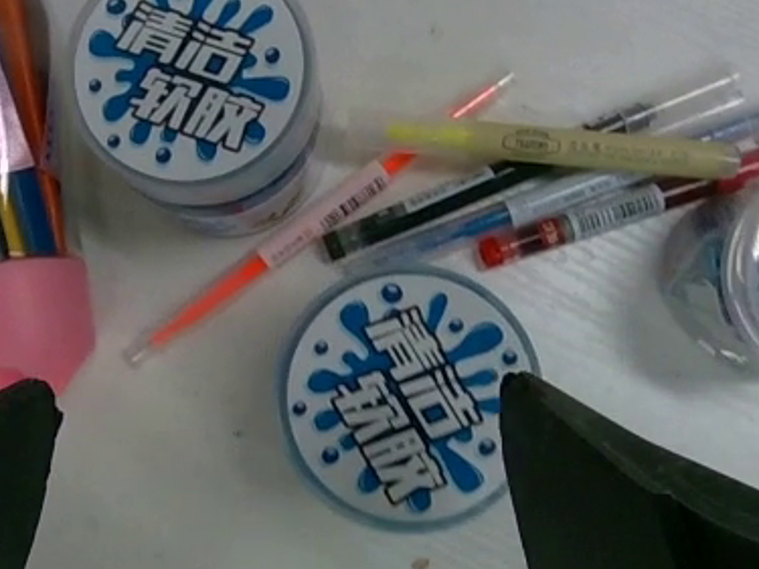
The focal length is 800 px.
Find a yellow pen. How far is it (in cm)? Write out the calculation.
Position in the image: (490, 140)
Opposite edges: (380, 130), (739, 163)
Size in the image = √((739 − 380)² + (163 − 130)²) = 361 px
Real size ≈ 10.9 cm
Distance from the camera = focal length × real size ÷ size in the image = 800 × 10.9 ÷ 361 = 24.2 cm
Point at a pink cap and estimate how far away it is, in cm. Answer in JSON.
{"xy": [19, 312], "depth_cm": 22.8}
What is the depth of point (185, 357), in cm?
26.0
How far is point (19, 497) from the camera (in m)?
0.130
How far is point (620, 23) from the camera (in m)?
0.260
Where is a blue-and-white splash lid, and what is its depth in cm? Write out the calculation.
Position in the image: (395, 359)
Opposite edges: (367, 520), (438, 269)
Size in the image = √((438 − 367)² + (520 − 269)²) = 261 px
Real size ≈ 6.1 cm
Distance from the camera = focal length × real size ÷ size in the image = 800 × 6.1 ÷ 261 = 18.7 cm
